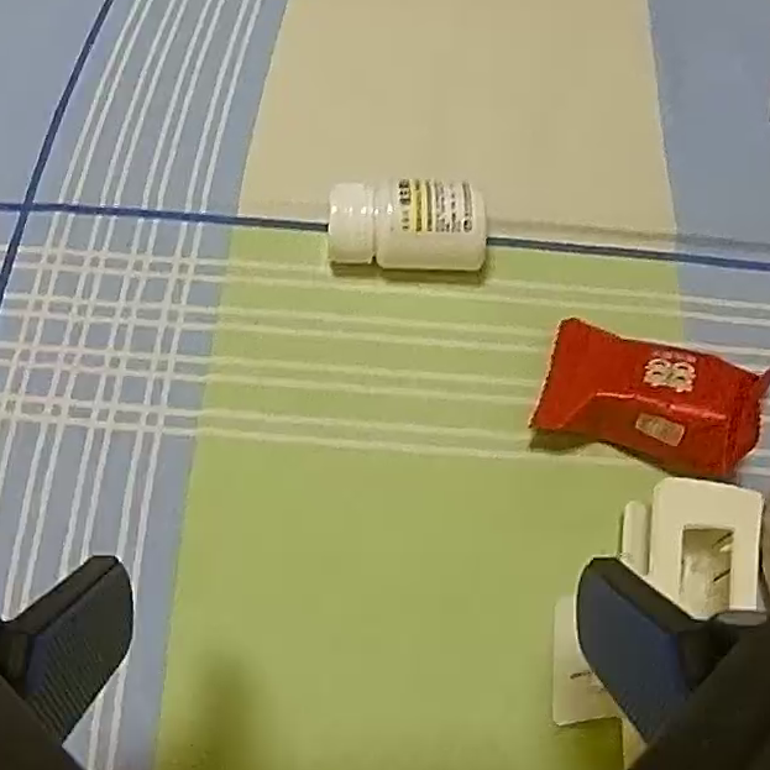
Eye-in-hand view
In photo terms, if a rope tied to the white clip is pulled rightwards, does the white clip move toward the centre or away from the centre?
away from the centre

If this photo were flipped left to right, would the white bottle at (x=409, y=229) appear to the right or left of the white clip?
right

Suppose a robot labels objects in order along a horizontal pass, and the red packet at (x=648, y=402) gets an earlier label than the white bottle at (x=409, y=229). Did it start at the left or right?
right

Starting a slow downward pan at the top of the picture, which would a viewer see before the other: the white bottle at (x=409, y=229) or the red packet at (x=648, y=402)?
the white bottle

